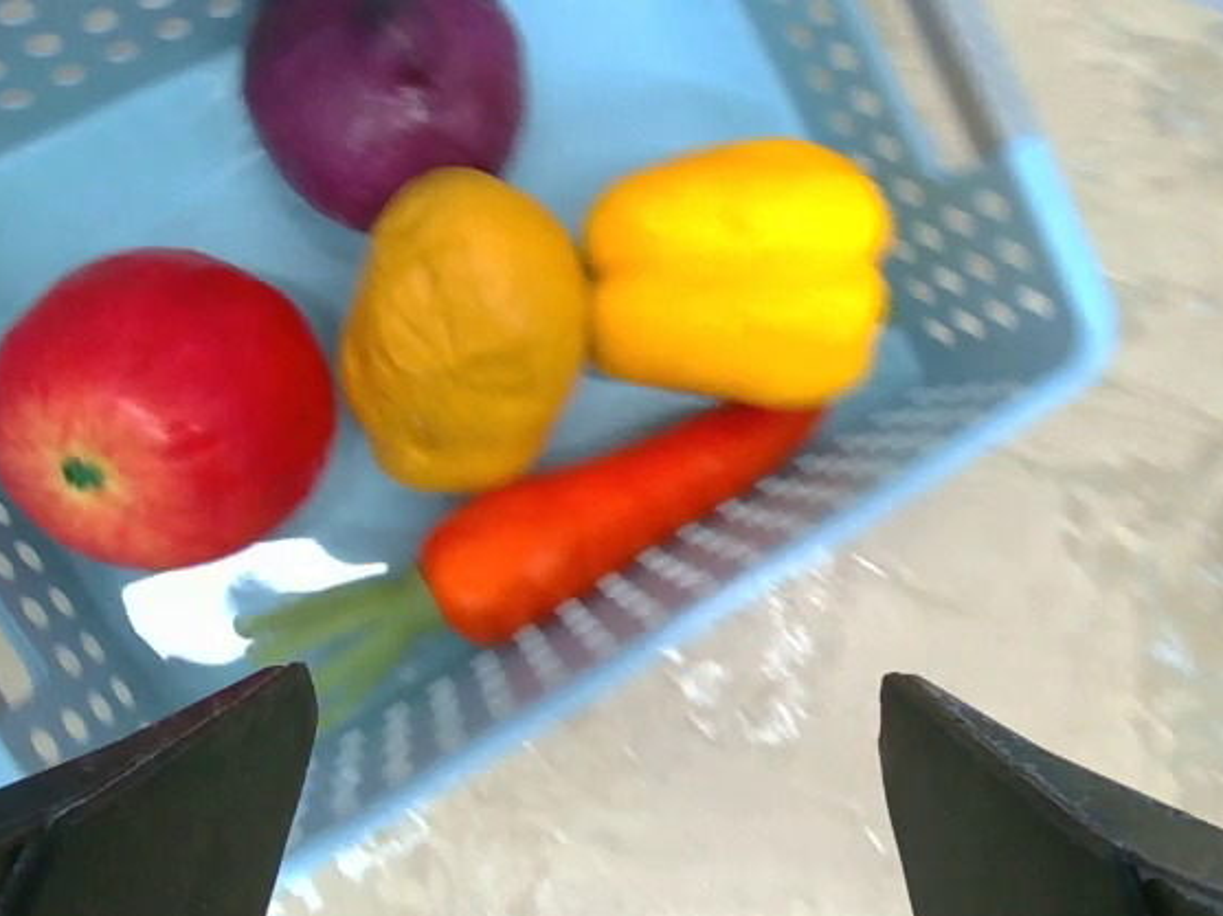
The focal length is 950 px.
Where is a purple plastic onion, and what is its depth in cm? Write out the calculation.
Position in the image: (385, 77)
Edges: (251, 115), (521, 115)
Size in the image = 521 - 251 = 270 px
Actual size ≈ 6.9 cm
Depth = focal length * actual size / size in the image = 950 * 6.9 / 270 = 24.3 cm
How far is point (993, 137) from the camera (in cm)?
24.8
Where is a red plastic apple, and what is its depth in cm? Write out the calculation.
Position in the image: (159, 411)
Edges: (43, 528), (279, 292)
Size in the image = sqrt((279 - 43)^2 + (528 - 292)^2) = 334 px
Actual size ≈ 7.8 cm
Depth = focal length * actual size / size in the image = 950 * 7.8 / 334 = 22.2 cm
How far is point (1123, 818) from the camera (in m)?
0.087
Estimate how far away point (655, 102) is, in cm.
30.5
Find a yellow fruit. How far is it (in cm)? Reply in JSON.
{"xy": [468, 313], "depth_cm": 22.5}
